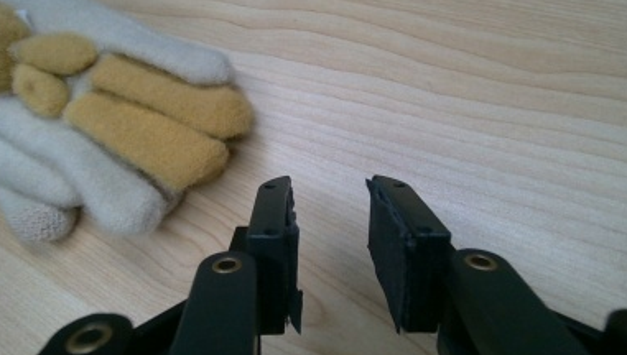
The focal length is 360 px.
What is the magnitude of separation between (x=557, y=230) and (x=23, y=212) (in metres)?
0.199

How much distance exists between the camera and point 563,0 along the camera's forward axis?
164 mm

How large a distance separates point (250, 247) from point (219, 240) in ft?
0.228

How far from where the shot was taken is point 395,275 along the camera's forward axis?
78 millimetres

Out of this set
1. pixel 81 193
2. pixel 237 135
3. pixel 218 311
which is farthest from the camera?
pixel 237 135

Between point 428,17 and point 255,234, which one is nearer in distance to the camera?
point 255,234

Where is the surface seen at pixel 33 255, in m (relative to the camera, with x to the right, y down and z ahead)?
(-0.116, 0.033, 0.143)

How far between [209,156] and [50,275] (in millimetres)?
82

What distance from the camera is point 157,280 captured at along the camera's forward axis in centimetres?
13.2

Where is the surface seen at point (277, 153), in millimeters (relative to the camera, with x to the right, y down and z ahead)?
(-15, -10, 150)

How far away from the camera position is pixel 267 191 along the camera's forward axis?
0.091 m

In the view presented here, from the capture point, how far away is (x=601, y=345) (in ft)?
0.198

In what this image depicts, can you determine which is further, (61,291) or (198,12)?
(198,12)

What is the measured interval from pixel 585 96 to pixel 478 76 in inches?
1.56

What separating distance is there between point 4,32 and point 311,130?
12.9 centimetres

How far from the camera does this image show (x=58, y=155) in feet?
0.436

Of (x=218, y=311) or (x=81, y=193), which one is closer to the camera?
(x=218, y=311)

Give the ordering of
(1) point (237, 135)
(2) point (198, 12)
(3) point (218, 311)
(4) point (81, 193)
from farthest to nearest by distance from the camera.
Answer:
(2) point (198, 12), (1) point (237, 135), (4) point (81, 193), (3) point (218, 311)

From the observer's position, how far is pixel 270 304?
2.90 inches

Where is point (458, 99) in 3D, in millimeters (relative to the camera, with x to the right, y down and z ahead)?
(60, -32, 150)

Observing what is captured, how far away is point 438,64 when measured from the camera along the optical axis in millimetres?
159

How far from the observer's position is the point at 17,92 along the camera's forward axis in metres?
0.140

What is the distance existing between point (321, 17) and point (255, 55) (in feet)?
0.126
